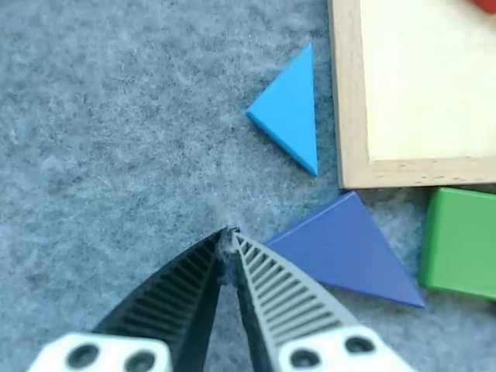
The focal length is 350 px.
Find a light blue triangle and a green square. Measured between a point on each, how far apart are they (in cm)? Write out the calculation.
Light blue triangle: pixel (291, 112), depth ~ 11.9 cm
Green square: pixel (461, 242), depth ~ 11.4 cm
Offset in the image plane ~ 7.0 cm
Depth offset = 11.9 - 11.4 = 0.5 cm
Distance = sqrt(offset in the image plane**2 + depth offset**2) = sqrt(7.0**2 + 0.5**2) = 7.0 cm
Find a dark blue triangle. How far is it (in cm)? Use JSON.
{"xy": [345, 248], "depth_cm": 11.4}
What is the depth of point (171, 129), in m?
0.131
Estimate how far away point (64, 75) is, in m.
0.134
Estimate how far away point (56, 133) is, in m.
0.133
